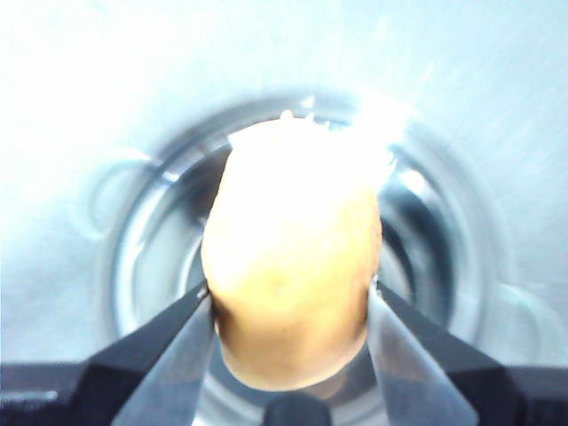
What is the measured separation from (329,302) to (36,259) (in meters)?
0.38

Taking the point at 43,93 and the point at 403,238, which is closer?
the point at 403,238

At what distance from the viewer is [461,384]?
3.41 inches

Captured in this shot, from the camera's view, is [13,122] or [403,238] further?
[13,122]

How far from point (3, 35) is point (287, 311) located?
1.932 feet

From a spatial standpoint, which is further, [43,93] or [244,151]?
[43,93]

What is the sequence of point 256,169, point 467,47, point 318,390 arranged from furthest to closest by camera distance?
1. point 467,47
2. point 318,390
3. point 256,169

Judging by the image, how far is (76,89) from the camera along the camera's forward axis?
1.514 ft

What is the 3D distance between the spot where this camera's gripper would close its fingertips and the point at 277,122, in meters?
0.06

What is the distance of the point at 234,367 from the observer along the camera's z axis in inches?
4.92

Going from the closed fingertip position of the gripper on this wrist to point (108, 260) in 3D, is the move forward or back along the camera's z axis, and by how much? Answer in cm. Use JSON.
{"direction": "forward", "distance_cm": 12.0}

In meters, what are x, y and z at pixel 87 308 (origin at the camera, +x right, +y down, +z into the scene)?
(-0.187, 0.089, 0.369)

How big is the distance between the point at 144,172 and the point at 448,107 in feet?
1.01

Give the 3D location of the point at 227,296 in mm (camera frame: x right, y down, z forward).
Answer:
(-18, 24, 112)

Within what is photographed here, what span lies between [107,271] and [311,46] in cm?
33.6

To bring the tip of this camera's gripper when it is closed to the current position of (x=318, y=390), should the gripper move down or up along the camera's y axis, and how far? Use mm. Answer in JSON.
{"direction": "down", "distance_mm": 105}

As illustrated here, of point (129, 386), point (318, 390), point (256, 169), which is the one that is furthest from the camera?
point (318, 390)

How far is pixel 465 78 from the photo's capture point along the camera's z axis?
42.5 centimetres

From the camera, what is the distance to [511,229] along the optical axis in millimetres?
365

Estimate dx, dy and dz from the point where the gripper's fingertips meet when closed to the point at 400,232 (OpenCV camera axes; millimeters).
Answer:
(84, -10, 174)

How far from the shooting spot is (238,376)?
126mm

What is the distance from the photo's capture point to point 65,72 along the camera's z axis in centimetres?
47.2

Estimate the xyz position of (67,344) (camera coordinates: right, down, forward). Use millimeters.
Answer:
(-199, 119, 358)

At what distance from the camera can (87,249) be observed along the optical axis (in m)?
0.39

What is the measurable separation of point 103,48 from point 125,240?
33.1cm

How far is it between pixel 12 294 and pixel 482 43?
54.2 cm

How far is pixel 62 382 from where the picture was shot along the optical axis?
0.06 meters
